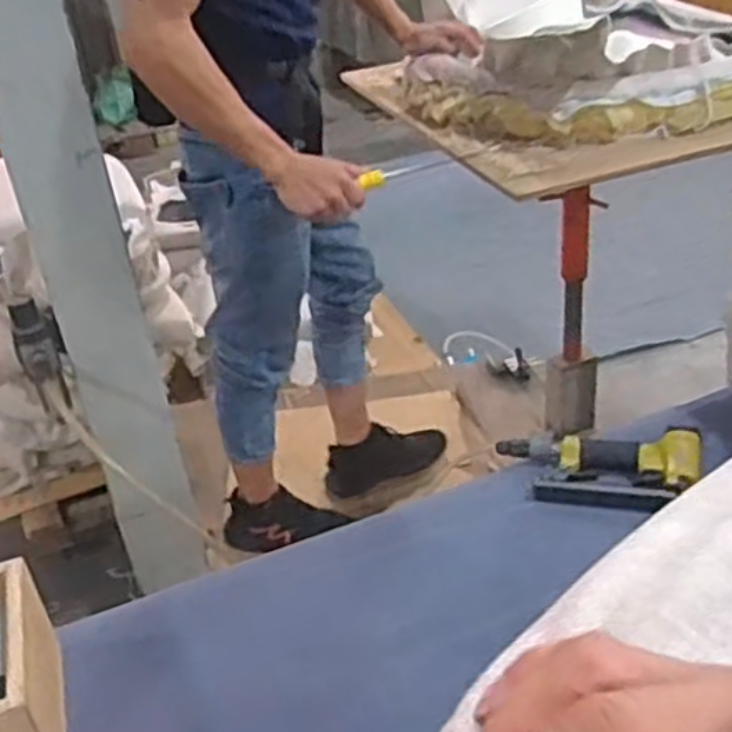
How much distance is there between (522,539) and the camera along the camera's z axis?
41.47 inches

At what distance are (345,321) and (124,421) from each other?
0.430 meters

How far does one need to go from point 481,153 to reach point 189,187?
445mm

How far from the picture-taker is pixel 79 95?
1237 millimetres

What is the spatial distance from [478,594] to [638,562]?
2.103 feet

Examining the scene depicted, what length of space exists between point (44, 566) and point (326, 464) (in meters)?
0.746

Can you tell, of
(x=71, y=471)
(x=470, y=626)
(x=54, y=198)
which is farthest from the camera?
(x=71, y=471)

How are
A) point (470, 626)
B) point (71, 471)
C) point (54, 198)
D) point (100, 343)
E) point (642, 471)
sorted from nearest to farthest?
point (470, 626)
point (642, 471)
point (54, 198)
point (100, 343)
point (71, 471)

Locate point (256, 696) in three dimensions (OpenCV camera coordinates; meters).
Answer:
(-0.107, 0.331, 0.935)

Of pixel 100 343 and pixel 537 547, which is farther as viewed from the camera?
pixel 100 343

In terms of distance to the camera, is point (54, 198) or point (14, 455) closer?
point (54, 198)

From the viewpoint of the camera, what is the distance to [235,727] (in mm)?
909

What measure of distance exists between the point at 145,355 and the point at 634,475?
78.6 centimetres

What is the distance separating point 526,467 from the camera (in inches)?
45.16

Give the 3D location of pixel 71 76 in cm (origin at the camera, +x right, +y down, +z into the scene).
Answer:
(-37.7, -37.4, 122.0)

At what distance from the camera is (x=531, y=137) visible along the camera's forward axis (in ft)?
4.616

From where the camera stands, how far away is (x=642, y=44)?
4.420ft

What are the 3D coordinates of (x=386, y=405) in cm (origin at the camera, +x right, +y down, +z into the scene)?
(4.7, 8.4, 197.1)

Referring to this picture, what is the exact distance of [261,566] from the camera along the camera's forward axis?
1.054 m

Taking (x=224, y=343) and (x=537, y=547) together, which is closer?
(x=537, y=547)

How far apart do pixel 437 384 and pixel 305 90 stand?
1.057 metres

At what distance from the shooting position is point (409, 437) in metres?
1.947

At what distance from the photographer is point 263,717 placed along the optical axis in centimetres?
91.6
